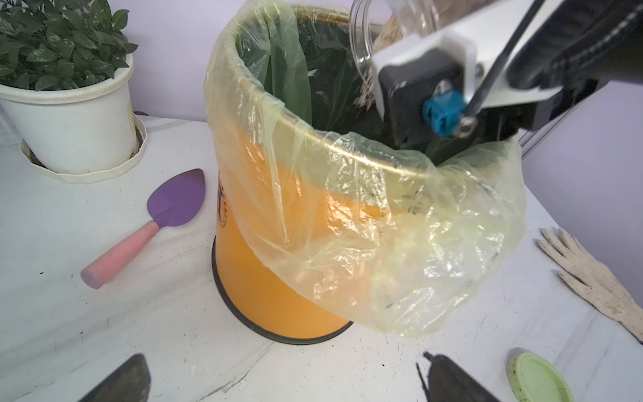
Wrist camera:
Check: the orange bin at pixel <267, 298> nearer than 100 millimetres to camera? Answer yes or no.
no

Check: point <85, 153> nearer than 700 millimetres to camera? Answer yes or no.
yes

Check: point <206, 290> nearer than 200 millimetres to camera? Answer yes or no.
no

